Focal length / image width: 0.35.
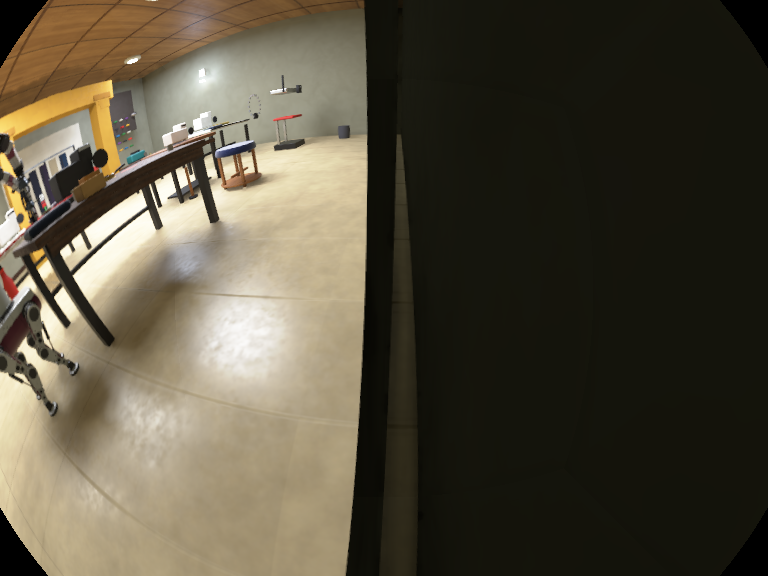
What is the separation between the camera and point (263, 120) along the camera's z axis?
5541mm

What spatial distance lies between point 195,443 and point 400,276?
1224mm

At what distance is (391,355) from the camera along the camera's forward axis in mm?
1019

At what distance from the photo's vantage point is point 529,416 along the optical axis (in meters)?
0.150

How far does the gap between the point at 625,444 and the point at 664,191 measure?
99 millimetres

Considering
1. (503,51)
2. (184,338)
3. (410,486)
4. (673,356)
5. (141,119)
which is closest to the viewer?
(673,356)

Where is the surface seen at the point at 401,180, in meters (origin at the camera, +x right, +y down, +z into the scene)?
(0.188, -1.157, 2.708)

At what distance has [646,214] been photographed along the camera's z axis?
2.52 inches

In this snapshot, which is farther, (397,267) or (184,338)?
(397,267)

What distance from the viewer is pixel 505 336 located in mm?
209

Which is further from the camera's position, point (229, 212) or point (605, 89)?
point (229, 212)

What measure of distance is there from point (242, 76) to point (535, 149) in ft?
26.146

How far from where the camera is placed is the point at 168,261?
156.5 centimetres

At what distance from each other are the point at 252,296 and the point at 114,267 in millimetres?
1821

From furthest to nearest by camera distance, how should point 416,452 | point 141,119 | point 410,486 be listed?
point 141,119, point 416,452, point 410,486

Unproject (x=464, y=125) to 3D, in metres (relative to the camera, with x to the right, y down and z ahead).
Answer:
(0.117, -0.235, 0.325)

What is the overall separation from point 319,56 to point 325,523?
24.492ft

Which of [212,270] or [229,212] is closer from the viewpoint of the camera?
[212,270]

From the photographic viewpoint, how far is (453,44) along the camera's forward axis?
320 mm

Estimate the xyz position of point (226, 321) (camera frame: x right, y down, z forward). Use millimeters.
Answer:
(-766, 163, 1135)

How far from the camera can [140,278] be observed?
1409mm

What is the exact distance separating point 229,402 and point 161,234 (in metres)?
2.191

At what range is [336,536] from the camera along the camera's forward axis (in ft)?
1.662
